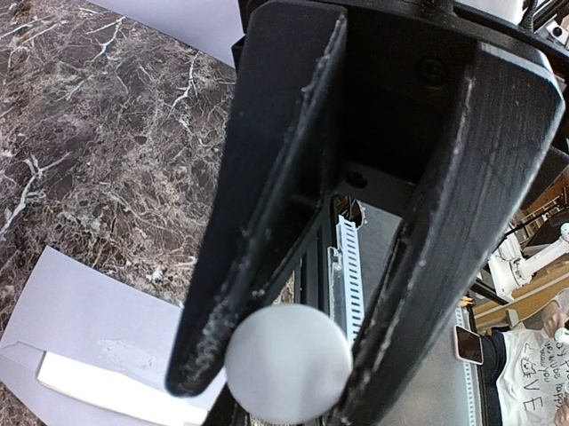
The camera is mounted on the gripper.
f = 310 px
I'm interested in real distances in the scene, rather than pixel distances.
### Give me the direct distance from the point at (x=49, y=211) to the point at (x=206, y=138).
Around 240 mm

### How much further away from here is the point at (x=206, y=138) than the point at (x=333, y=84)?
Around 364 mm

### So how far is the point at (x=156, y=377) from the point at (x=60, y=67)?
Around 420 mm

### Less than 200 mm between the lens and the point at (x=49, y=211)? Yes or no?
No

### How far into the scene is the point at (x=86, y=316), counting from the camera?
Around 223 mm

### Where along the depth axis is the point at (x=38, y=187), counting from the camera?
Around 247 mm

